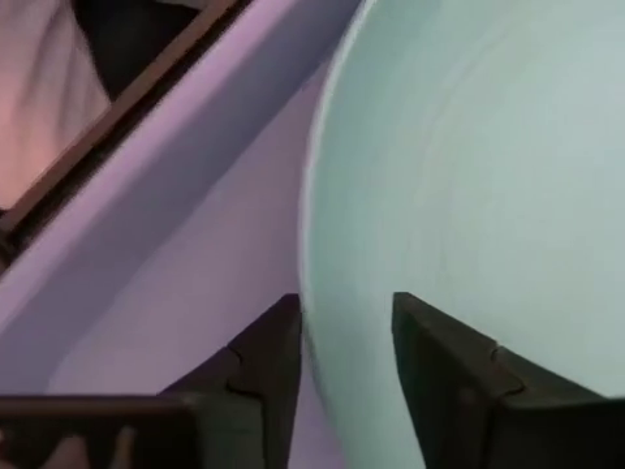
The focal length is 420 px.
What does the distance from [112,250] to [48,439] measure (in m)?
0.090

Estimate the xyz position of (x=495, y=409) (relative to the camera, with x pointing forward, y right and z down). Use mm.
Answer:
(58, 25, 24)

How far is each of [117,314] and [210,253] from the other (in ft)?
0.110

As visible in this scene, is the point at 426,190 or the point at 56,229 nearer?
the point at 56,229

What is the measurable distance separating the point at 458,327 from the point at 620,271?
0.274 feet

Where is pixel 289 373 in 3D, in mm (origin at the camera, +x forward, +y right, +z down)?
(79, -4, 26)

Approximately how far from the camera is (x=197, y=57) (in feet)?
0.463

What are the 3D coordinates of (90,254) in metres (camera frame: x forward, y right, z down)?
(0.113, -0.060, 0.005)

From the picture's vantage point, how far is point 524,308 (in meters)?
0.129

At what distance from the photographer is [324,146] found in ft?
0.386

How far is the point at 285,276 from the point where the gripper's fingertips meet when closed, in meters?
0.025

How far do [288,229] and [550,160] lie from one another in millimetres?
86

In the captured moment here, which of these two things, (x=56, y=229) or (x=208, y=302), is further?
(x=208, y=302)

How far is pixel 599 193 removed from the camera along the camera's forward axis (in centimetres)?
13.4

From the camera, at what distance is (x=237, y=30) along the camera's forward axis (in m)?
0.110

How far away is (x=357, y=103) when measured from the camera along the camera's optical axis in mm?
122

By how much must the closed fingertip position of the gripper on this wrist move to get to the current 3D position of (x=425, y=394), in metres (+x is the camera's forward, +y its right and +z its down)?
(-0.026, 0.014, 0.012)

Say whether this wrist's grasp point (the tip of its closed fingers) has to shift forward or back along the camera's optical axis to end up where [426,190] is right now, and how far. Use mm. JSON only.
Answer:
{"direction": "forward", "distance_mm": 22}

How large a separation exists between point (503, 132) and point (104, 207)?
12.0 cm

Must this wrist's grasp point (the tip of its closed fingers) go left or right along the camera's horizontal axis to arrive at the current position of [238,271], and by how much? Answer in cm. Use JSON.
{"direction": "left", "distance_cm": 3.1}

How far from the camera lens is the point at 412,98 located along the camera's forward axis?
0.131 m

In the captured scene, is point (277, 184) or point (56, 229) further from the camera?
point (277, 184)

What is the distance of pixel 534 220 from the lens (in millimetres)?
132

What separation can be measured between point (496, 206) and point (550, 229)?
0.72 inches

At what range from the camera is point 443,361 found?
0.074m
